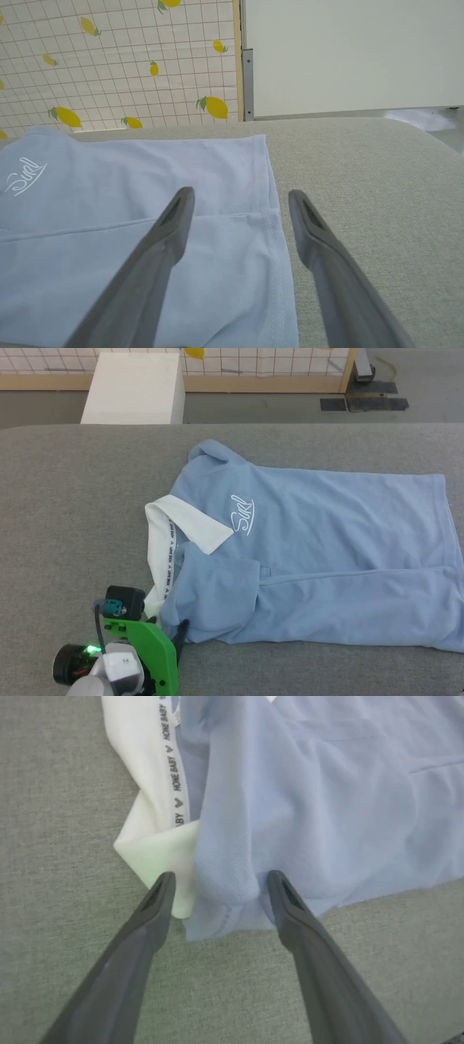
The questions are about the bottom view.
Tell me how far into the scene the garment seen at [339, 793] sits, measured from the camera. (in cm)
The camera is 14.7 cm from the garment seen at [339, 793].
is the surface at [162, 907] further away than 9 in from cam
no
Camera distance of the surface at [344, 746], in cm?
That's 16.3 cm.
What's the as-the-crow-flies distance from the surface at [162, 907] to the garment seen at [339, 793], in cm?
Straight line: 12.4 cm.
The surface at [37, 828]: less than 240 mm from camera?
yes
